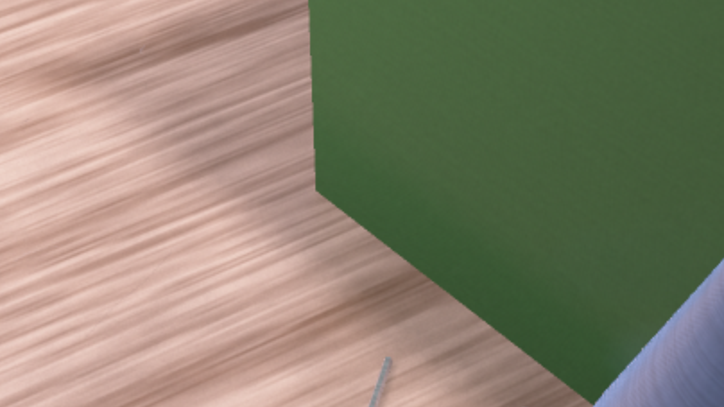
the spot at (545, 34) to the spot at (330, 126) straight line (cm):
14.9
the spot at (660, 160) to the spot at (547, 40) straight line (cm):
5.4
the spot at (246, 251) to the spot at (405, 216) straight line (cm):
6.1
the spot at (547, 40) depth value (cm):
76.2
